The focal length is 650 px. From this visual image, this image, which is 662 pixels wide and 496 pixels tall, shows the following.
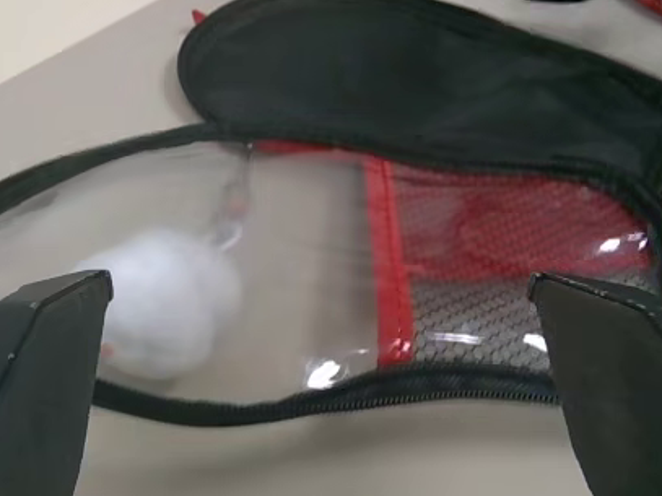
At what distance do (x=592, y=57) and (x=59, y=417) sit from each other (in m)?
0.372

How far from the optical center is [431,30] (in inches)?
16.25

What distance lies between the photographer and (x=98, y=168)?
11.95 inches

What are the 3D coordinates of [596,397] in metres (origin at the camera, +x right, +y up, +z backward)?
(0.035, -0.020, -0.089)

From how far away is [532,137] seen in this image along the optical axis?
1.076 ft

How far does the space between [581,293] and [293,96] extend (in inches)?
11.27

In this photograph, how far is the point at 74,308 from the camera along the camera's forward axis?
83mm

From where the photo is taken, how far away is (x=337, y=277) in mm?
260

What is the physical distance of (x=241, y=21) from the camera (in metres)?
0.422

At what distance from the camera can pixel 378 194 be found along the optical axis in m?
0.289

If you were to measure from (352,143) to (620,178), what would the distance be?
0.119m

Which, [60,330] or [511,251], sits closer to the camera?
[60,330]

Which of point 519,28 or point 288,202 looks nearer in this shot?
point 288,202

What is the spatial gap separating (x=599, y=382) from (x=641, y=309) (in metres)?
0.013

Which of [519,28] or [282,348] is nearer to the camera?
[282,348]

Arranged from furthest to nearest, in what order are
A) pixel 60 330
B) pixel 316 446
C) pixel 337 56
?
1. pixel 337 56
2. pixel 316 446
3. pixel 60 330

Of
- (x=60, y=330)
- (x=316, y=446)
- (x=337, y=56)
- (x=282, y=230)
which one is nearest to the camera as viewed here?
(x=60, y=330)

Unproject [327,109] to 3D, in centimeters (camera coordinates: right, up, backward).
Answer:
(-0.3, 7.6, -34.8)

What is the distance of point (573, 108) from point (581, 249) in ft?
0.385

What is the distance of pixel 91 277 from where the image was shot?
9.3 cm

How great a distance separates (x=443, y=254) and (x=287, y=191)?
0.081 metres

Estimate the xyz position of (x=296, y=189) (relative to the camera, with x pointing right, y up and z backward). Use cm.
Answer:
(-1.7, 2.7, -29.7)

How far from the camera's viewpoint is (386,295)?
243 millimetres
